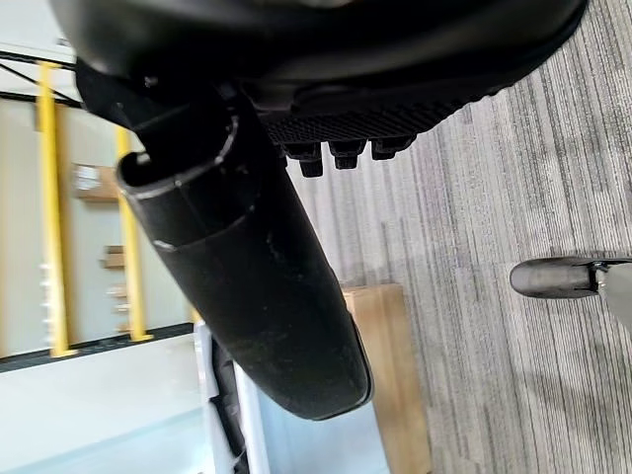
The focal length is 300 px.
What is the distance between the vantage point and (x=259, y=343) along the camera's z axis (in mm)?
70

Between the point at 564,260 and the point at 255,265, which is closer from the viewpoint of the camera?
the point at 255,265

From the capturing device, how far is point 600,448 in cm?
48.1

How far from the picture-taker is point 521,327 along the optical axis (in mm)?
564

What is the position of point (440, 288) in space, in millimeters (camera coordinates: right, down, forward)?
(293, 104, 689)

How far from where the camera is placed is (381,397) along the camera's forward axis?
2.250ft

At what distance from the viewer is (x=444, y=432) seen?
27.26 inches

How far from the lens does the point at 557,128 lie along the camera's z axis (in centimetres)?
51.3

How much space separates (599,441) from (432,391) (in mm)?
304

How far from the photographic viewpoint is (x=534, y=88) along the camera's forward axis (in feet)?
1.760

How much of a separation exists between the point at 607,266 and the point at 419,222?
0.351 metres

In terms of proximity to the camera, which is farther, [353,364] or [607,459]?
[607,459]

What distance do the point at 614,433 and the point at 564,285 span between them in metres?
0.251

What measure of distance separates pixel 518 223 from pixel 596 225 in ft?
0.361

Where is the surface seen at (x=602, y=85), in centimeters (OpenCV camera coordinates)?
(45.9, -25.1, 46.6)

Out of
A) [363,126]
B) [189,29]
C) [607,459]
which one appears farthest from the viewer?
[607,459]

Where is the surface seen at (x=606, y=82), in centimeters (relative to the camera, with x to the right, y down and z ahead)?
(46.2, -25.4, 46.2)

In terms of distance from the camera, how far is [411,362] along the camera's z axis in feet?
2.468

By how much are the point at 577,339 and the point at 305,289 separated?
2.107 ft

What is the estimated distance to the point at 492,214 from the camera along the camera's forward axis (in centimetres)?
59.7

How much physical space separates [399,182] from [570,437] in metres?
0.613

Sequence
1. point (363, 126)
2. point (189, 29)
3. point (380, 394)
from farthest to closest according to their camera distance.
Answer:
point (380, 394) > point (363, 126) > point (189, 29)

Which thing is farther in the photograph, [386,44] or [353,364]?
[353,364]
